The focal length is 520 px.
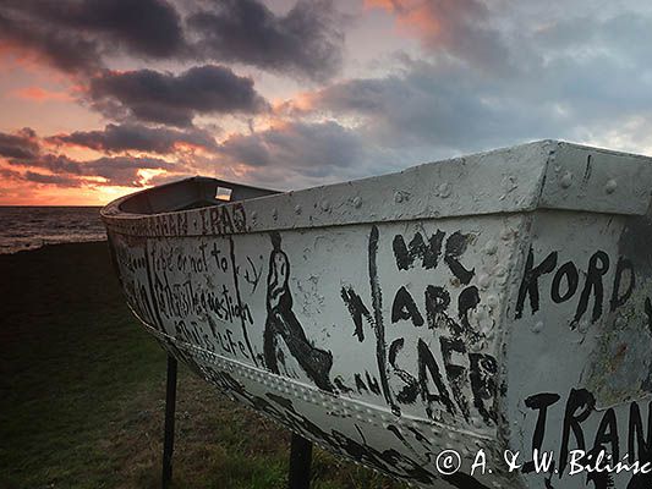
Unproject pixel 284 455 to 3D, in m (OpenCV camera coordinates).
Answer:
(-0.49, 2.47, 6.07)

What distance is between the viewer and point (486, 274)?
1503mm

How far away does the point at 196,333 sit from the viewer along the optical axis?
3.37 m

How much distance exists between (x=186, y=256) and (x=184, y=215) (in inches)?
11.1

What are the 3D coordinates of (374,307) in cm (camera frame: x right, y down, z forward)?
(18, 23, 187)

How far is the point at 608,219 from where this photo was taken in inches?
65.5

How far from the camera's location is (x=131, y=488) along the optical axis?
583 cm

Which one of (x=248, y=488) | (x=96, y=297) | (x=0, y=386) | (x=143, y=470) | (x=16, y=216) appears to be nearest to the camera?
(x=248, y=488)

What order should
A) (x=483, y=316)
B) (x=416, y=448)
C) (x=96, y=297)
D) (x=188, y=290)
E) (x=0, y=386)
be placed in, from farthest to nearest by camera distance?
(x=96, y=297), (x=0, y=386), (x=188, y=290), (x=416, y=448), (x=483, y=316)

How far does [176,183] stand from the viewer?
7.64 meters

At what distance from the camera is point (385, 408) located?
6.26 feet

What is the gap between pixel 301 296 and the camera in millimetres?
2213

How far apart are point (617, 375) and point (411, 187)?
104 cm

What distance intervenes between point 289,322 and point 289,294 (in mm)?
128

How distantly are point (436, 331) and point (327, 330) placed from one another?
0.57 m

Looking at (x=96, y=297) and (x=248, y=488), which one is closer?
(x=248, y=488)

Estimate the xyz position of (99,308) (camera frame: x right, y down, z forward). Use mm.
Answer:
(-6301, 1789, 14365)

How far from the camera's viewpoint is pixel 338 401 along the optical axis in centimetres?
212

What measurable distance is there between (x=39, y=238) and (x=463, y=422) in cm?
4032

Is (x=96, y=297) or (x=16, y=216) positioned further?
(x=16, y=216)

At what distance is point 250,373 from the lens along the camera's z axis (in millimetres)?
2736

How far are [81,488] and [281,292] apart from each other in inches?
202

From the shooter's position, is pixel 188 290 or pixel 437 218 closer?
pixel 437 218
